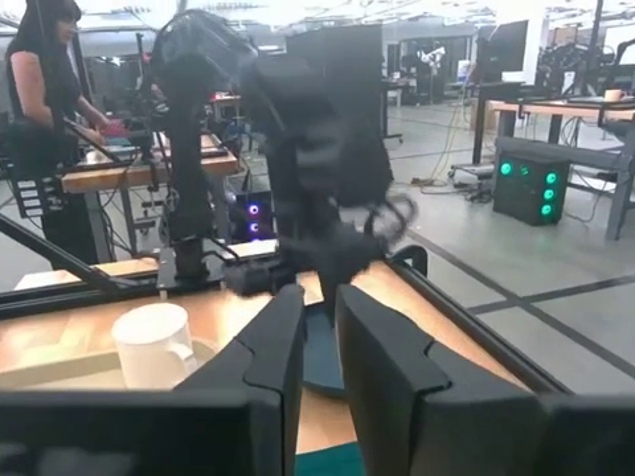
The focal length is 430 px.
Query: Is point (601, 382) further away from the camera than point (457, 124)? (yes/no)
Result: No
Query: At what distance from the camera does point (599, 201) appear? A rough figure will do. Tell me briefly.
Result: About 4.0 m.
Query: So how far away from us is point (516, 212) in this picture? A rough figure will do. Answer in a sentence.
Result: Its depth is about 3.7 m.
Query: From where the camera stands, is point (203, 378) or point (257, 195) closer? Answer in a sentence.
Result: It's point (203, 378).
